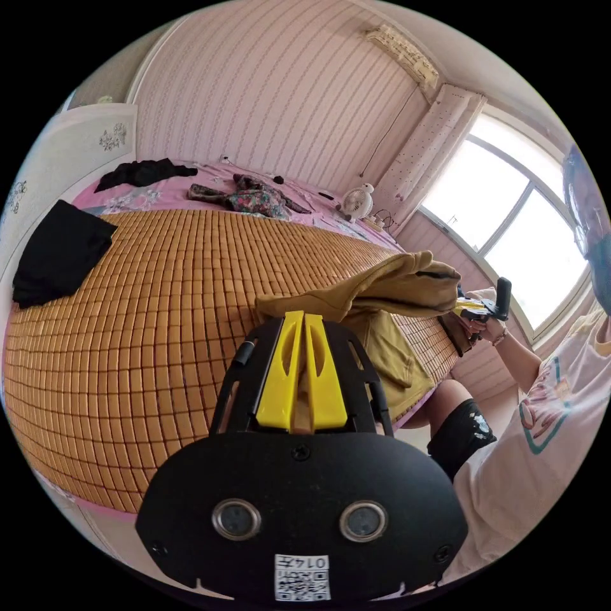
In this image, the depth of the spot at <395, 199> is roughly 58.9 inches.
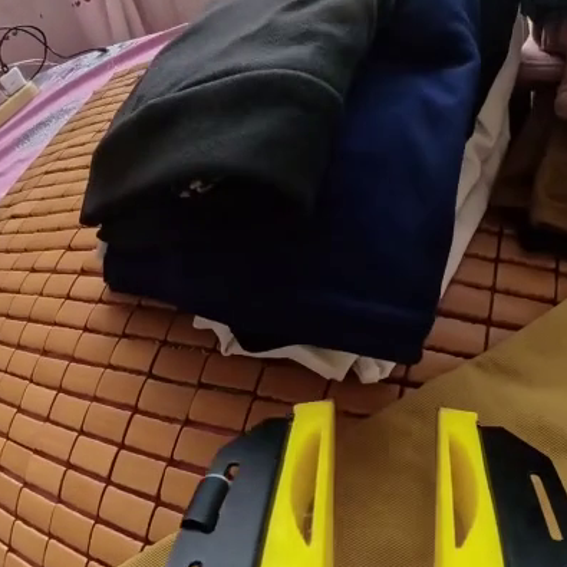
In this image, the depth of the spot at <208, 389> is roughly 6.8 inches.
